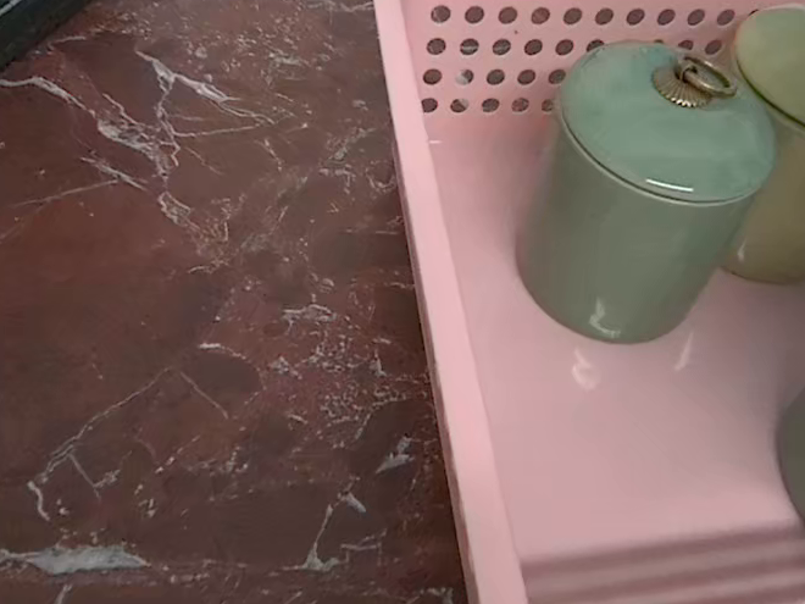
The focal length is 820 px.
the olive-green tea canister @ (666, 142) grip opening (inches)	2.8
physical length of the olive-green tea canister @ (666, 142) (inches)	4.3
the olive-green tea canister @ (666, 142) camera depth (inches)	11.0
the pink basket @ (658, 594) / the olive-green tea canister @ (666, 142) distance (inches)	5.6
